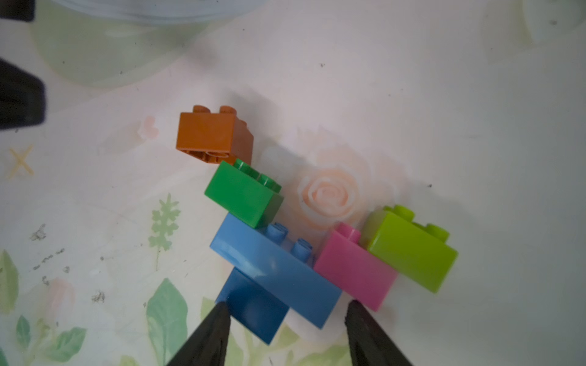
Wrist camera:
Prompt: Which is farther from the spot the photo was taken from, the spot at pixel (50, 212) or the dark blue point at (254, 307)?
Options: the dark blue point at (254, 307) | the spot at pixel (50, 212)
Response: the spot at pixel (50, 212)

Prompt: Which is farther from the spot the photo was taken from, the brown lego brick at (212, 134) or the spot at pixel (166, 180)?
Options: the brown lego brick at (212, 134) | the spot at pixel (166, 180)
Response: the spot at pixel (166, 180)

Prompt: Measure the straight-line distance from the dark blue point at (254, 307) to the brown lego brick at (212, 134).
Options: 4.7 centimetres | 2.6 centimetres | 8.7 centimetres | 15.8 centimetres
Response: 8.7 centimetres

